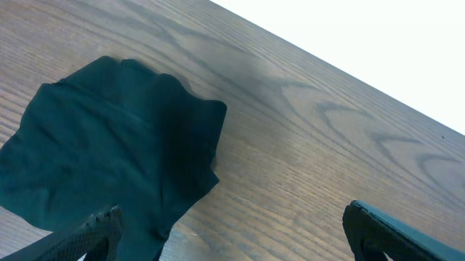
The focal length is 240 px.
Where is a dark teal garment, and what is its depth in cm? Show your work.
Position in the image: (112, 144)
Edge pixels: (22, 117), (205, 193)
Size in pixels = √((205 - 22)² + (193 - 117)²) = 198 px
Physical size ≈ 19.9 cm
Depth = focal length · physical size / size in pixels = 240 · 19.9 / 198 = 24.1 cm
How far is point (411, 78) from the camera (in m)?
0.386
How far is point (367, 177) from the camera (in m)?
0.369
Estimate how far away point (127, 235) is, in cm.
22.5
